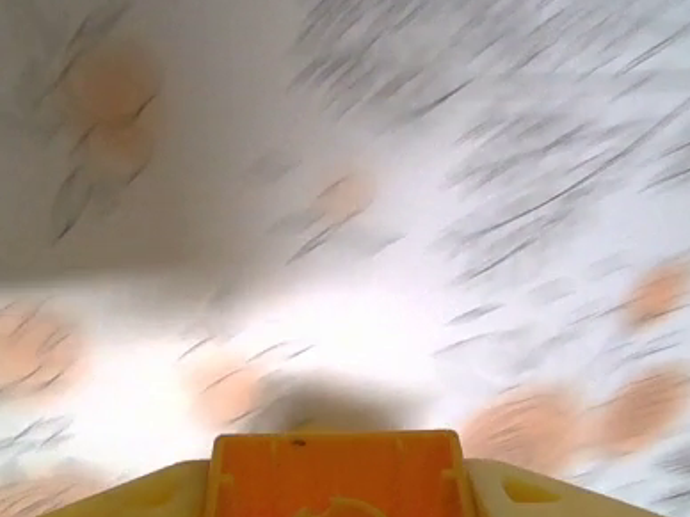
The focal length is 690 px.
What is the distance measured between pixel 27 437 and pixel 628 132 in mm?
126

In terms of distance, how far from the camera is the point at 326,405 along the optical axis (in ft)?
0.46

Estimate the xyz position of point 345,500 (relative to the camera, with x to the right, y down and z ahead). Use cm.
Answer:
(0.0, 2.9, 8.5)

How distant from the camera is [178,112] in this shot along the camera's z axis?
0.10 m

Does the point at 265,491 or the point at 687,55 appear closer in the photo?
the point at 265,491

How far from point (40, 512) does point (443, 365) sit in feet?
0.27

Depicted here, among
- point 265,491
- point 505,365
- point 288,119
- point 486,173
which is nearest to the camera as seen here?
point 265,491

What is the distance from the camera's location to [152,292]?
11.3 cm

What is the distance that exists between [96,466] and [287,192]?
6.1cm

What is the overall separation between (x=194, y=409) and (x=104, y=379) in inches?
0.72

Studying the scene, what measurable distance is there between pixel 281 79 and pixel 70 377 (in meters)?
0.06

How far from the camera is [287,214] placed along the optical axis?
0.12m

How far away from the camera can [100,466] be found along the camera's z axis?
4.91 inches

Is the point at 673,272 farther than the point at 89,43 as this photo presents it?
Yes

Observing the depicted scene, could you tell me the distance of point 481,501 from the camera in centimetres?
7.9

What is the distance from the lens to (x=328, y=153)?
0.12 meters

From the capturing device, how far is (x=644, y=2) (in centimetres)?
12.7

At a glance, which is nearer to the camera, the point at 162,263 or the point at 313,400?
the point at 162,263

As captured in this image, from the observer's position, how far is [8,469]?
0.12 m

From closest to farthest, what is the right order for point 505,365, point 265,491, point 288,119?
point 265,491 < point 288,119 < point 505,365

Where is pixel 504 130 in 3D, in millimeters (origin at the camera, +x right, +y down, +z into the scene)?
(29, -23, 127)

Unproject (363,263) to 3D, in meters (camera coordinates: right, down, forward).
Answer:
(0.003, 0.001, 0.128)
